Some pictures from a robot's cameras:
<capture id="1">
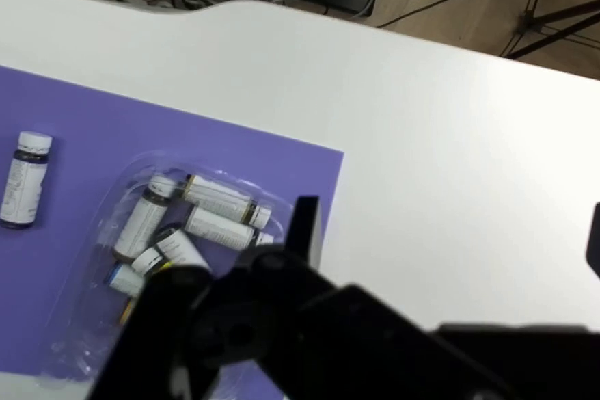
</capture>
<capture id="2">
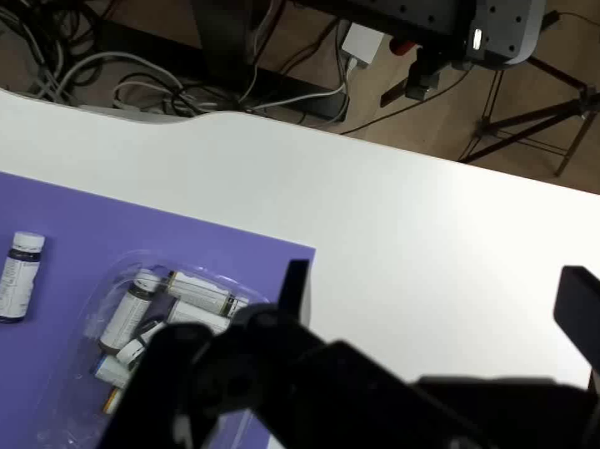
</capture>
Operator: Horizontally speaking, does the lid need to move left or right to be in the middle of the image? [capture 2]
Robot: Right
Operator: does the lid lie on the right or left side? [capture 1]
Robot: Left
